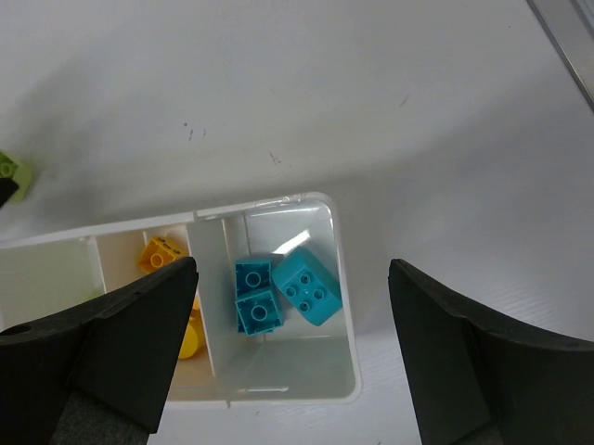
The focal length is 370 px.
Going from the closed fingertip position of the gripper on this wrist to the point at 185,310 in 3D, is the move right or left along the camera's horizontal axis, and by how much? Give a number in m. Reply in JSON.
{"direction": "left", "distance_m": 0.039}

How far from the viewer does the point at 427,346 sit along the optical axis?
0.101 metres

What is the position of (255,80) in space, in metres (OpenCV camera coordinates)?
(-0.045, -0.126, 0.328)

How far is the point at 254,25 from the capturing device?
32.4cm

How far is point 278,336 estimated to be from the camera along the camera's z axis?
0.346 m

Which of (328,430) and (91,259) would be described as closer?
(328,430)

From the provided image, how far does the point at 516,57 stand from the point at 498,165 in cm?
8.4

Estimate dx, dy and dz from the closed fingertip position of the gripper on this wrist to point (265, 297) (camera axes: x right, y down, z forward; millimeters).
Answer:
(-28, 47, 162)

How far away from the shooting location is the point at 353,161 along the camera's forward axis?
1.033 feet

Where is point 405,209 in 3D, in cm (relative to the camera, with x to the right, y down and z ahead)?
(8.5, -0.9, 30.9)

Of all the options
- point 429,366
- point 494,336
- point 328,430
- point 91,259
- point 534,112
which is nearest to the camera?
point 494,336

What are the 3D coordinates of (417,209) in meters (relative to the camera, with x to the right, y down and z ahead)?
(0.094, -0.008, 0.307)

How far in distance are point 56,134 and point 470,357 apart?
1.461ft

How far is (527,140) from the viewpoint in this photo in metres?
0.283

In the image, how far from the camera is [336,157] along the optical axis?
318mm

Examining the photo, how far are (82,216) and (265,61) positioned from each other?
0.828ft

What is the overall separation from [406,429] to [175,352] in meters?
0.281

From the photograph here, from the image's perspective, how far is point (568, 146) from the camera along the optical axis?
27.7 cm

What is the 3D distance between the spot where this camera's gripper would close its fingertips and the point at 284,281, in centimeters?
15.2

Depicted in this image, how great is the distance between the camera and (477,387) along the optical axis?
0.236 feet

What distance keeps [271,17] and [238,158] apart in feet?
0.419

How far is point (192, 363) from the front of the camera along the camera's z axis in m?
0.323

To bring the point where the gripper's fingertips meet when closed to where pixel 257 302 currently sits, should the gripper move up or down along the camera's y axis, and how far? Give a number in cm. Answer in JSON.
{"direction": "down", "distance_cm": 5.0}

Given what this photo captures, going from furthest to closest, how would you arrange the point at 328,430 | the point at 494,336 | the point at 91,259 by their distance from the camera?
the point at 91,259, the point at 328,430, the point at 494,336

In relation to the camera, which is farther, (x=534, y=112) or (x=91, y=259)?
(x=91, y=259)

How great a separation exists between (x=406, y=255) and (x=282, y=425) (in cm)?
20.7

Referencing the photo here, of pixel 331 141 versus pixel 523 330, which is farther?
pixel 331 141
